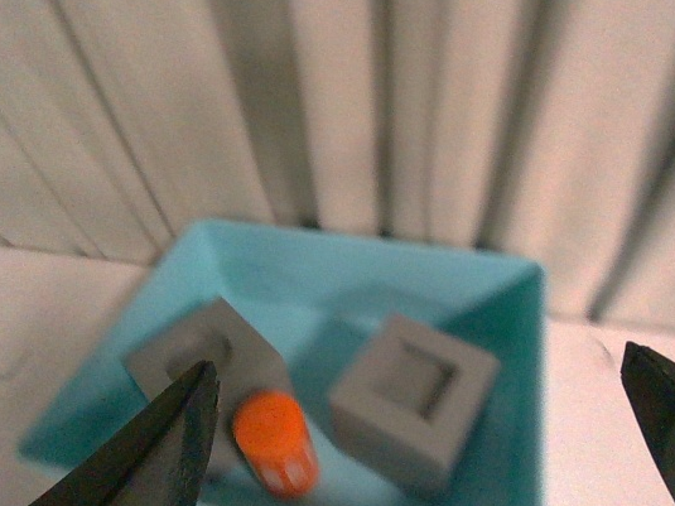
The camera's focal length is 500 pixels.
In camera coordinates, point (578, 112) has a depth of 12.2 inches.
Point (225, 176) and point (128, 434) sit about 15.2 inches from each other.
Taking point (664, 71) as the reference, point (225, 176) is farther away by 6.2 inches.
